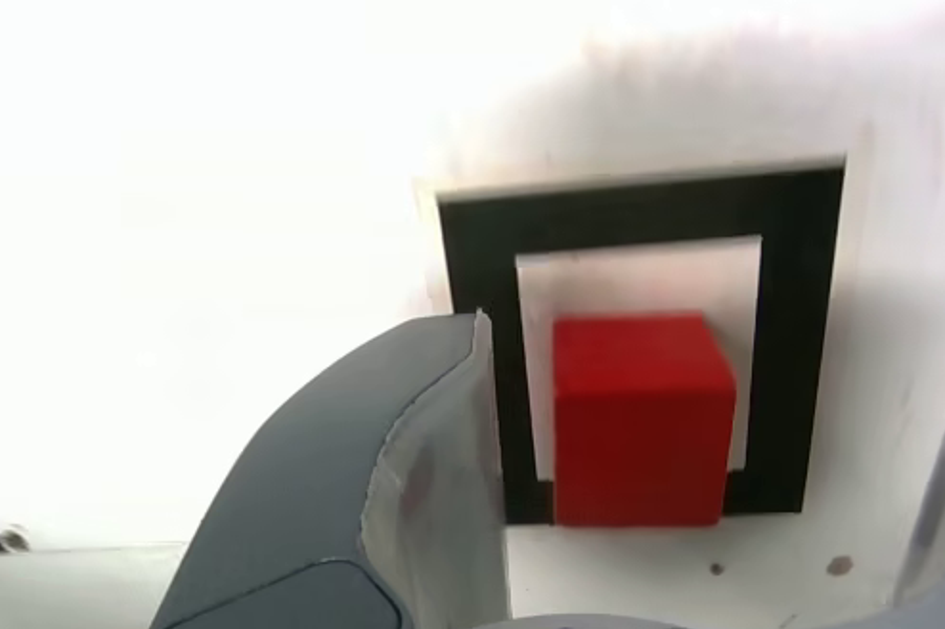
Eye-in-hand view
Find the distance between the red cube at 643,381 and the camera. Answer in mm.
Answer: Roughly 170 mm.
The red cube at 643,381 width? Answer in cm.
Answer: Roughly 4.0 cm.
